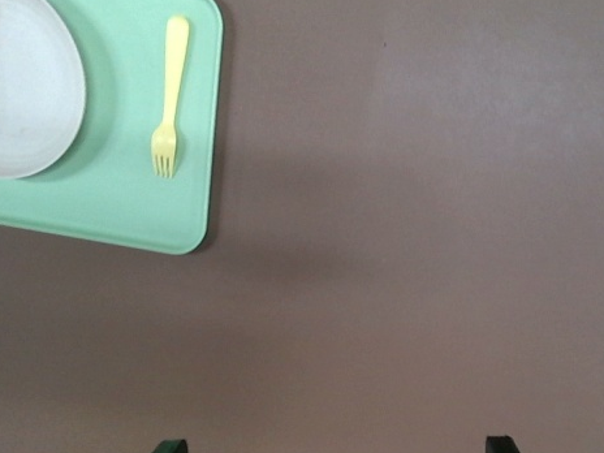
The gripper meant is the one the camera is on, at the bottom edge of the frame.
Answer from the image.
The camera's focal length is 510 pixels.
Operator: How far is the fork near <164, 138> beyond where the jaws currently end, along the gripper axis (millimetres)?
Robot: 368 mm from the fingertips.
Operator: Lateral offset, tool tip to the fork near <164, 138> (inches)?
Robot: Should be 7.7 in left.
